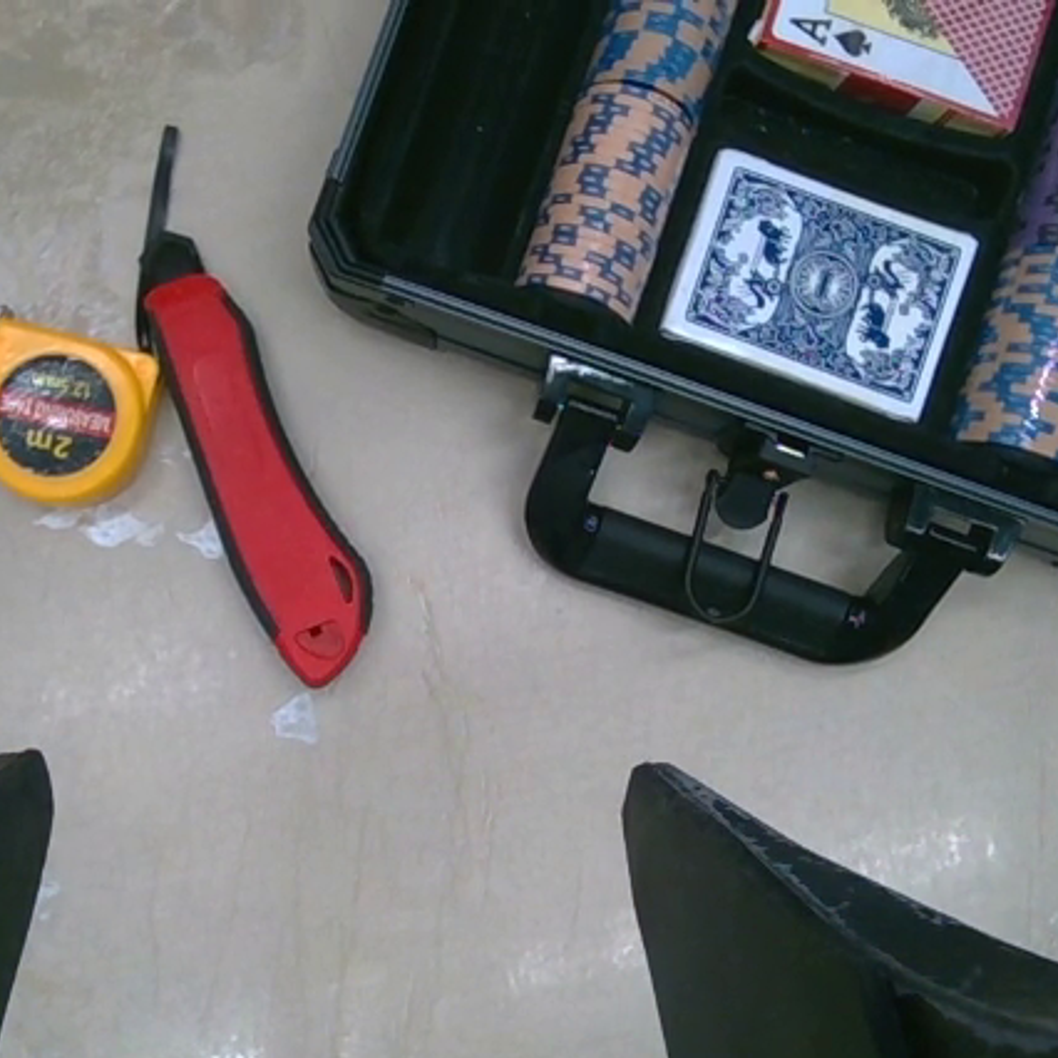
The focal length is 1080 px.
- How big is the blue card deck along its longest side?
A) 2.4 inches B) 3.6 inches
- B) 3.6 inches
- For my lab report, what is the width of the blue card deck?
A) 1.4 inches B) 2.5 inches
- B) 2.5 inches
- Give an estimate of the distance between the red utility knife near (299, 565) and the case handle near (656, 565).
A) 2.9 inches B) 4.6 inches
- B) 4.6 inches
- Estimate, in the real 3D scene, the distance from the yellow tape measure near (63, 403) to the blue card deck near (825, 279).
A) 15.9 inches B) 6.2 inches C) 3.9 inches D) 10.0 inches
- D) 10.0 inches
